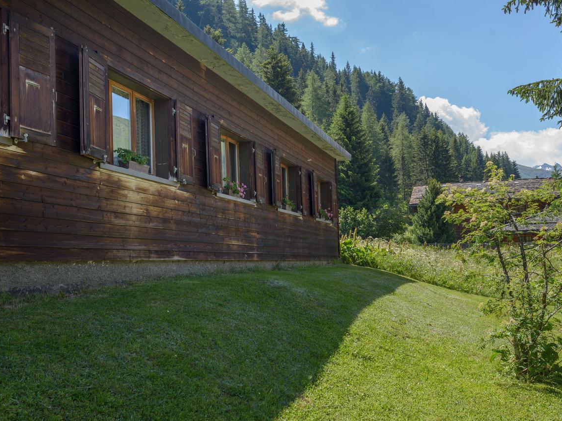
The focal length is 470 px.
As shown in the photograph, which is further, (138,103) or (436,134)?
(436,134)

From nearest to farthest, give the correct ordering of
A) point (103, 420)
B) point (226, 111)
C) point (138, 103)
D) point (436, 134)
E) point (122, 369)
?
point (103, 420) → point (122, 369) → point (138, 103) → point (226, 111) → point (436, 134)

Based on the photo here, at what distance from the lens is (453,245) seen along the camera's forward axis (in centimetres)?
677

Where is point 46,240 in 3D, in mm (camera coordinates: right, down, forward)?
(-2613, 329, 5300)

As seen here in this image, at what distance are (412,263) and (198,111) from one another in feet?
36.9

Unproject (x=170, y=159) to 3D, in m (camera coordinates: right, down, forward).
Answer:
(-1.80, -0.83, 7.72)

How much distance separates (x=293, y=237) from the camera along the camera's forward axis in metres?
13.3

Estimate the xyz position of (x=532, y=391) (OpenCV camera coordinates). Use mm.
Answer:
(2903, 2091, 5439)

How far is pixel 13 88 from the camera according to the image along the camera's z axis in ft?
16.1

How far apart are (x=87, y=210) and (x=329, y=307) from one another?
3.81m

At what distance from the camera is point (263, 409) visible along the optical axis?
385cm

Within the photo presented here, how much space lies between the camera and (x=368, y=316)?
750 centimetres

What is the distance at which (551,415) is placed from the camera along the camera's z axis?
15.6 feet

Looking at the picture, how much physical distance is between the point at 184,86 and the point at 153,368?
564 cm

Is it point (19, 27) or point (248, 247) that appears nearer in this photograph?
point (19, 27)

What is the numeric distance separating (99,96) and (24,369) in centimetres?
391

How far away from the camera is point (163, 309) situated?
5.18m

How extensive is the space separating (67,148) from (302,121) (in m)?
8.32

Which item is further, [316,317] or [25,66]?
[316,317]

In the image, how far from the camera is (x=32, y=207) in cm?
515

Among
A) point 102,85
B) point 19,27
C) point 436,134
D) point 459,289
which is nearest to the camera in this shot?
point 19,27

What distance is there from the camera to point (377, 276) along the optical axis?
13469mm

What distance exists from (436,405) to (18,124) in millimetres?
5120
